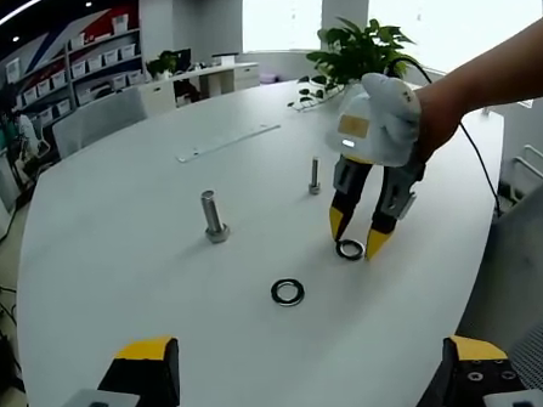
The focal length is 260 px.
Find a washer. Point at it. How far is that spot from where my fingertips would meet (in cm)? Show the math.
Where the fingertips would meet: pixel (310, 350), depth: about 11.6 cm
Washer: pixel (284, 282), depth: about 27.3 cm
Ahead = object depth - fingertip depth = 27.3 - 11.6 = 15.7 cm
Right of the fingertips: about -2.3 cm
Down from the fingertips: about -0.3 cm
Distance = sqrt(ahead^2 + right^2 + down^2) = sqrt(15.7^2 + (-2.3)^2 + (-0.3)^2) = 15.9 cm
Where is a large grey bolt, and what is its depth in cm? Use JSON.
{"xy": [218, 231], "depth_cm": 31.6}
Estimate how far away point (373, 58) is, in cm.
72.2
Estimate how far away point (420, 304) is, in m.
0.250
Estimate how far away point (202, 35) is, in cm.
355.2
